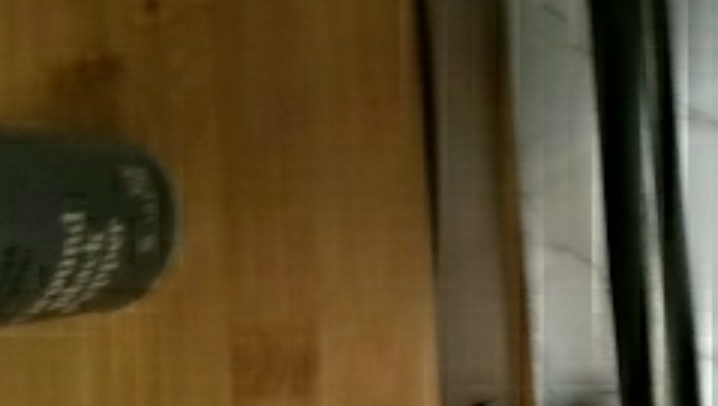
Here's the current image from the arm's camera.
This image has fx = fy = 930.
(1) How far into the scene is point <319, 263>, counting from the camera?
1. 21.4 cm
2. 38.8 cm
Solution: 1
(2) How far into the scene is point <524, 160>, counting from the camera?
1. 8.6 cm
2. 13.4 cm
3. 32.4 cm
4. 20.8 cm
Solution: 3
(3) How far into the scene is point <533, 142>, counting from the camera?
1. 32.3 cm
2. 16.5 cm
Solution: 1
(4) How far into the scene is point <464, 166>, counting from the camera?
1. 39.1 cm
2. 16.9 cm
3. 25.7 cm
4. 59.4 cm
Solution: 3
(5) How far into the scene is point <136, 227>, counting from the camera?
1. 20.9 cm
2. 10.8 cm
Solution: 1
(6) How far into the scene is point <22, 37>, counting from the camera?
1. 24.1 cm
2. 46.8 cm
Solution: 1
